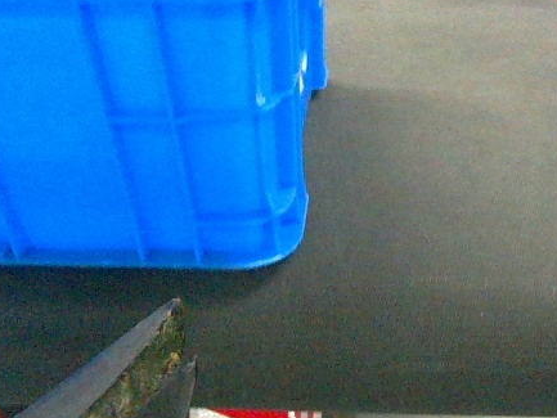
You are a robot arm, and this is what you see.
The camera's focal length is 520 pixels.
depth from camera for the blue crate @ (118, 39)
No need to be exact.
Answer: 207 millimetres.
left or right of the gripper, the blue crate @ (118, 39)?
Answer: Left.
